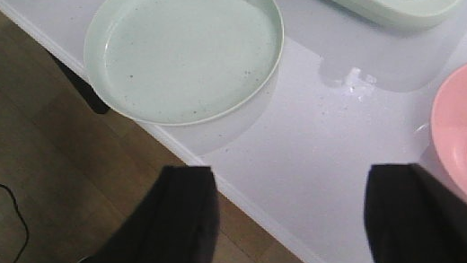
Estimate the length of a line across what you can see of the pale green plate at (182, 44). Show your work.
Actual size: about 18.3 cm
Edge pixels: (85, 43), (282, 43)
Size in the image = 282 - 85 = 197 px
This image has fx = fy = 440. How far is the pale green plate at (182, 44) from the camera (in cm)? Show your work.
Distance from the camera = focal length * actual size / size in the image = 440 * 18.3 / 197 = 40.9 cm
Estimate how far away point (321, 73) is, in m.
0.415
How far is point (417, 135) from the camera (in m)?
0.384
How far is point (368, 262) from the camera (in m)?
0.334
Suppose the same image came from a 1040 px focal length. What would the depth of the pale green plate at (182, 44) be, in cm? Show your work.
Distance from the camera = focal length * actual size / size in the image = 1040 * 18.3 / 197 = 96.6 cm
